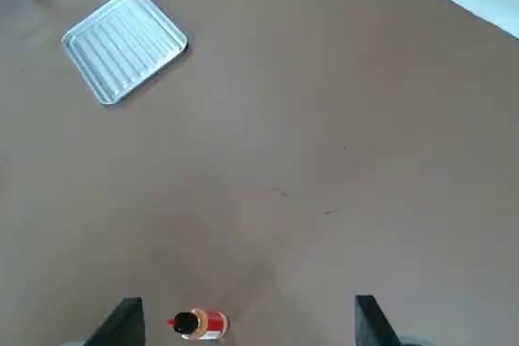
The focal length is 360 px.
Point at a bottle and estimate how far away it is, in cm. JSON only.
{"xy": [201, 325], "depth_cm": 38.8}
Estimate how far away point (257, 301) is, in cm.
46.4
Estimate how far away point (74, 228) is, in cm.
57.5
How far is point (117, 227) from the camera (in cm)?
55.7
